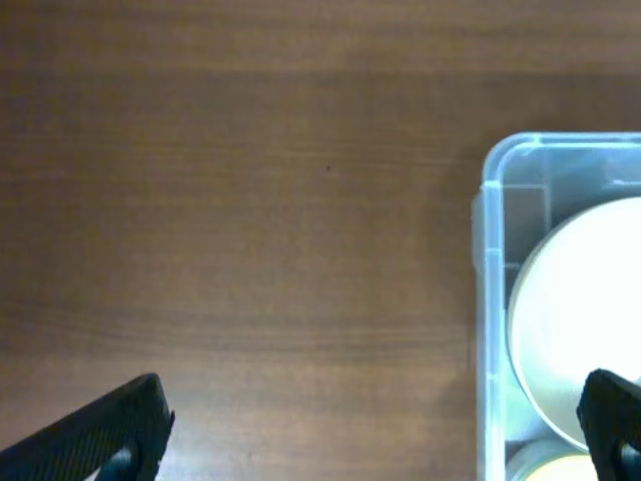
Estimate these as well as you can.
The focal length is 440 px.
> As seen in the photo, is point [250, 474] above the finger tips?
no
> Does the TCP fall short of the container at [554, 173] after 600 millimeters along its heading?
no
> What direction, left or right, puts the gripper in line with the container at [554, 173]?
right
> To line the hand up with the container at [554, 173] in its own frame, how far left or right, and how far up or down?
141 millimeters right, then 31 millimeters down
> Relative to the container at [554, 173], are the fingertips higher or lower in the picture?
lower
